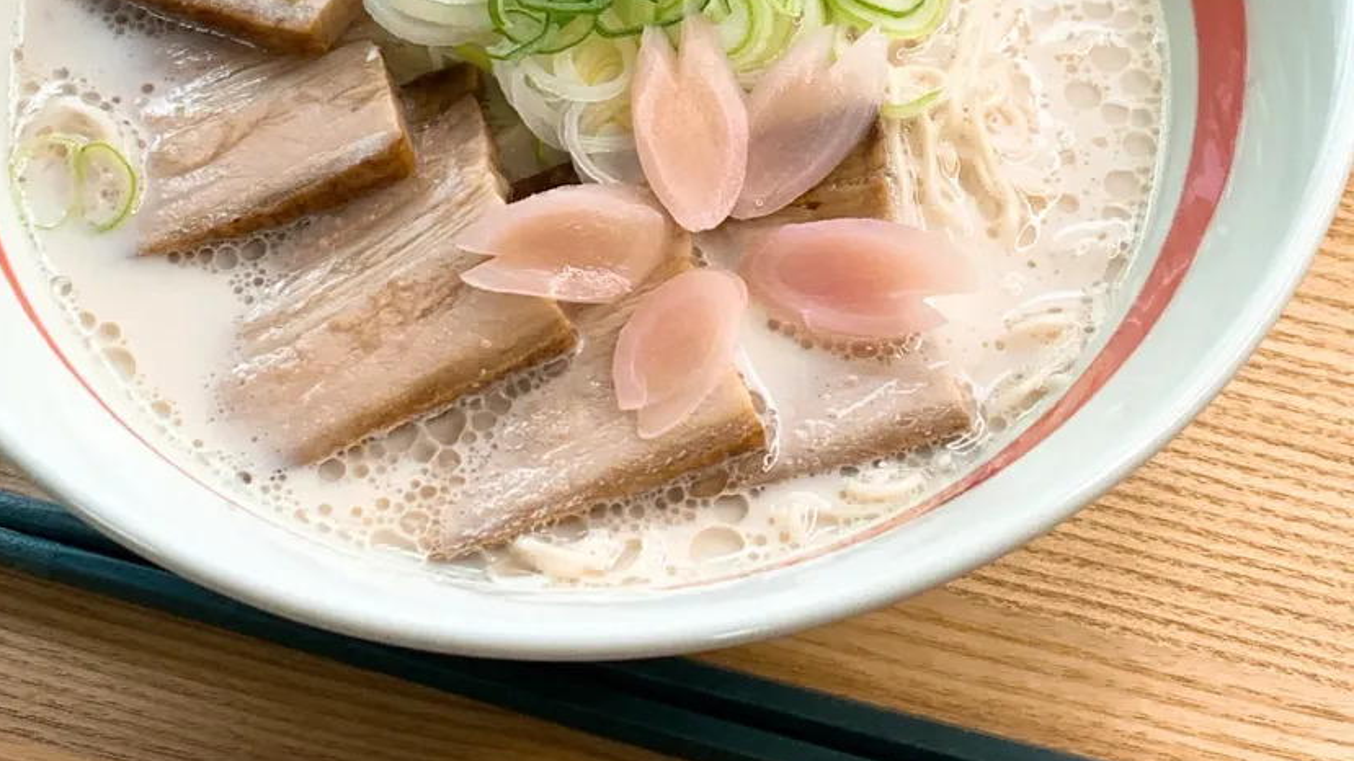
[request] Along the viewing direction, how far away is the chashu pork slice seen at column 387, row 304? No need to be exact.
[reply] 33 cm.
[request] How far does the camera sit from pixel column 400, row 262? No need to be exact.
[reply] 34 cm.
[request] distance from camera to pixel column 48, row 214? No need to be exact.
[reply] 35 cm.
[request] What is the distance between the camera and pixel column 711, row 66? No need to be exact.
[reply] 34 cm.
